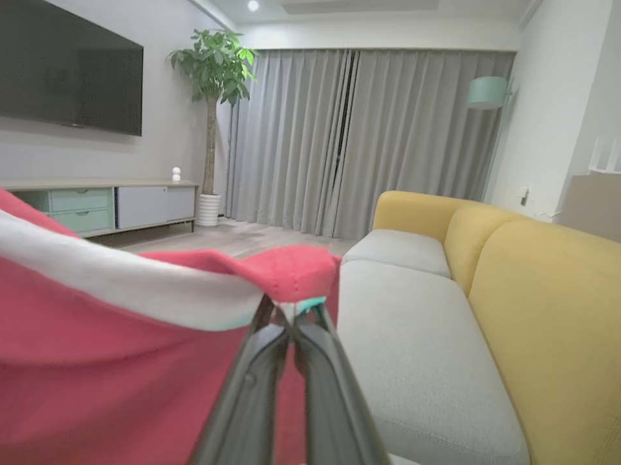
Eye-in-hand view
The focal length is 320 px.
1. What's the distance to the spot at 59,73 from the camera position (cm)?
196 centimeters
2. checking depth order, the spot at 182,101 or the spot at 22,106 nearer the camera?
the spot at 22,106
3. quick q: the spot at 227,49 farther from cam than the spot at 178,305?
yep
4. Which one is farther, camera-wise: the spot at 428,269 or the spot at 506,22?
the spot at 506,22
